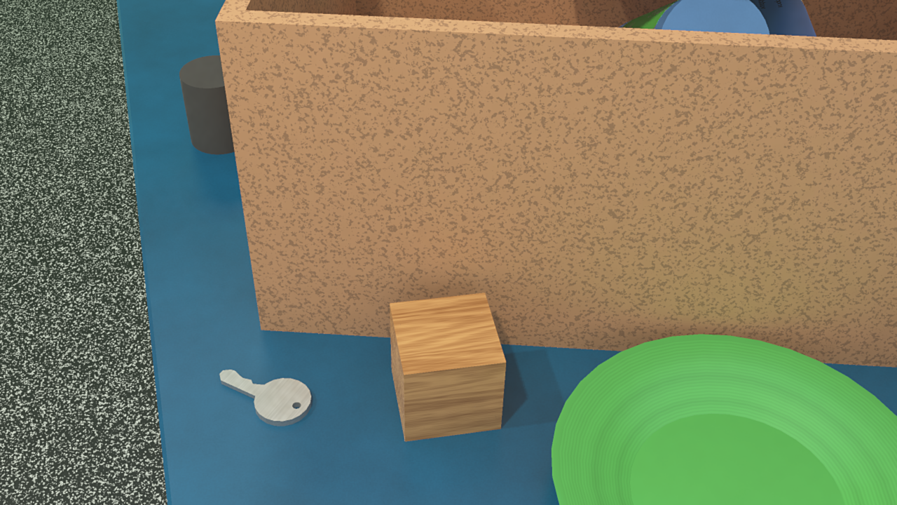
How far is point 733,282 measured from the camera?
1.506 feet

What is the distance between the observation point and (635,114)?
15.92 inches

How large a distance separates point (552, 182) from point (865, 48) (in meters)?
0.133

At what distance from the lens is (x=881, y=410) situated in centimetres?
44.0

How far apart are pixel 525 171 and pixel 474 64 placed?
2.20 inches

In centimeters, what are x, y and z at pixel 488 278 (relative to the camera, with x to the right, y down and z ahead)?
(1.9, 1.2, 46.8)

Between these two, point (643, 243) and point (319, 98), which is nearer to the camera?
point (319, 98)

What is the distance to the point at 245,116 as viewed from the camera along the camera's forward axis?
1.369 feet

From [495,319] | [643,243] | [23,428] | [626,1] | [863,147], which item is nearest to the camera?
[863,147]

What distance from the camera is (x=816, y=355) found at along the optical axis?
0.486 m

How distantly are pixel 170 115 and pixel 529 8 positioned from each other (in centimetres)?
25.3

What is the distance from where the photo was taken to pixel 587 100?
40.1 centimetres

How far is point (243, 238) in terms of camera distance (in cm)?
55.3

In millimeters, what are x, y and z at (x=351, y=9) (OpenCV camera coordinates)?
(-66, -165, 678)

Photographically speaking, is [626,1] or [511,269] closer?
[511,269]

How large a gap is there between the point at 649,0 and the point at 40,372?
1.086 meters

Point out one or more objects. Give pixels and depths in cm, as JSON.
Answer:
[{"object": "key", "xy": [272, 398], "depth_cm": 46.1}]

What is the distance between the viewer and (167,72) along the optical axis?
68.6cm
